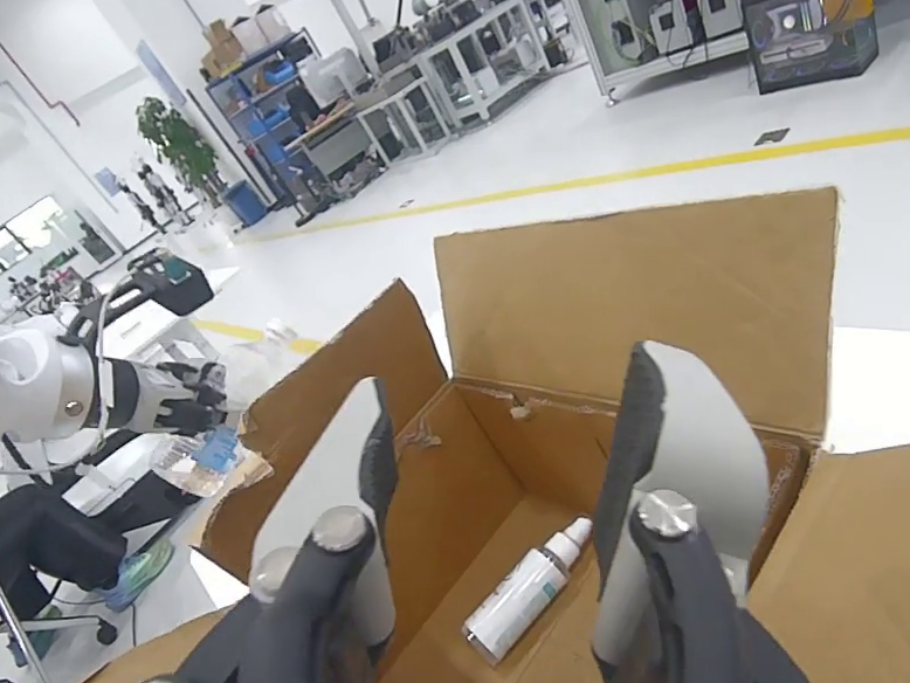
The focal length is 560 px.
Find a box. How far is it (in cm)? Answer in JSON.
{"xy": [811, 29], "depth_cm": 231.2}
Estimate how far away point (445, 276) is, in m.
0.459
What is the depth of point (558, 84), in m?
4.484
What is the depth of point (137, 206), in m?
5.713
